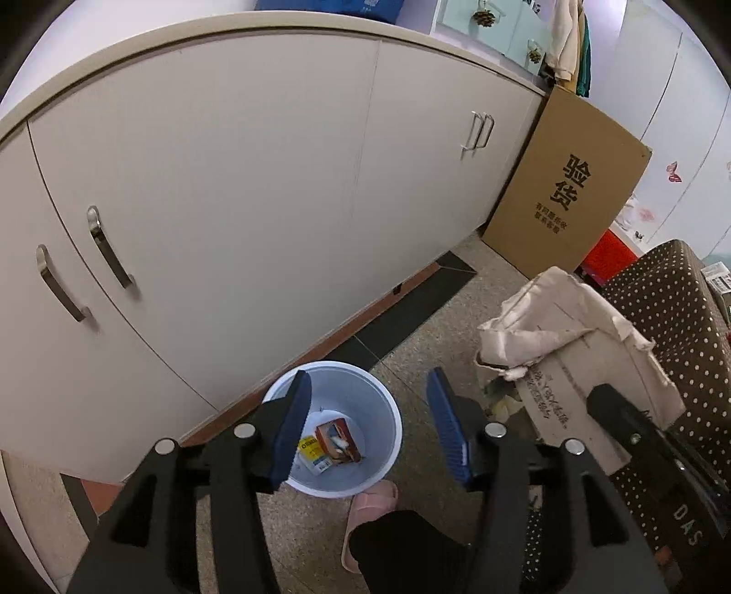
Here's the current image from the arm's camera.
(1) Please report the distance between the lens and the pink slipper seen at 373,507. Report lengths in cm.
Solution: 51 centimetres
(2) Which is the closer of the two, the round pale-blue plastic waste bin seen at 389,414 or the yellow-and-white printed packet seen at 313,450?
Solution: the round pale-blue plastic waste bin
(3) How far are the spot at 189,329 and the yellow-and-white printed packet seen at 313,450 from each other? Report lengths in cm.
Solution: 40 centimetres
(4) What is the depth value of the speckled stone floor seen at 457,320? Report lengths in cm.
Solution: 94 centimetres
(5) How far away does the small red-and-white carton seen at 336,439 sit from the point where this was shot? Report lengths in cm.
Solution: 59 centimetres
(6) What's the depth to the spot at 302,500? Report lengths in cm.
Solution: 56 centimetres
